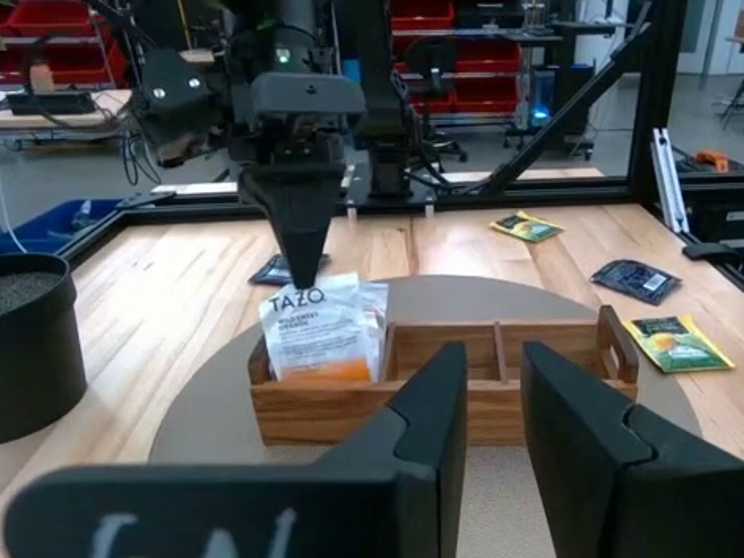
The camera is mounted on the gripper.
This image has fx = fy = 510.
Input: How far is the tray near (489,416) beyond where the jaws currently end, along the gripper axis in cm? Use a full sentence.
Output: The approach-axis offset between the TCP and the tray near (489,416) is 17.8 centimeters.
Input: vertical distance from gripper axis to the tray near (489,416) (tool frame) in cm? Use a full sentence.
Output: Relative to where the jaws point in the wrist view, the tray near (489,416) is 13.8 centimeters down.
